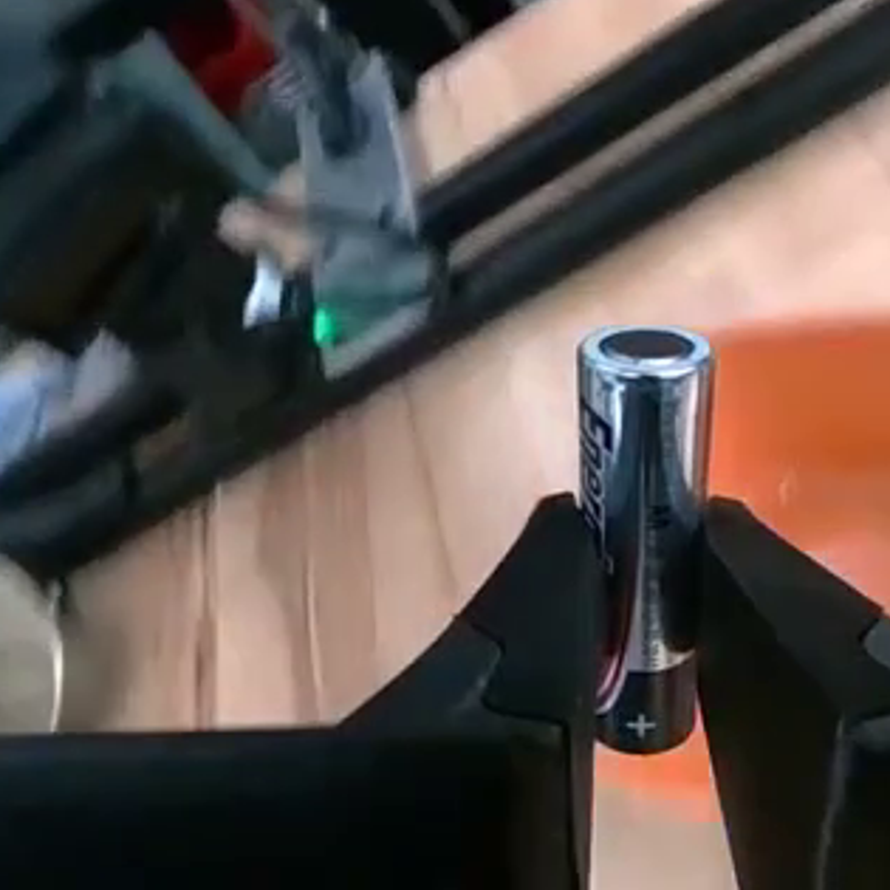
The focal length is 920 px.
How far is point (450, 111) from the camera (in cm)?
46.0
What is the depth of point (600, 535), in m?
0.09
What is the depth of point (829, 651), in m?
0.07
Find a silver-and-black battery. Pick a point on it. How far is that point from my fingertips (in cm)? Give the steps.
Where the fingertips would meet: at (657, 542), depth: about 10.9 cm
Silver-and-black battery: at (642, 365), depth: about 8.6 cm
Forward = object depth - fingertip depth = 8.6 - 10.9 = -2.3 cm
Right of the fingertips: about -0.4 cm
Down from the fingertips: about -2.0 cm
Distance = sqrt(forward^2 + right^2 + down^2) = sqrt((-2.3)^2 + (-0.4)^2 + (-2.0)^2) = 3.1 cm
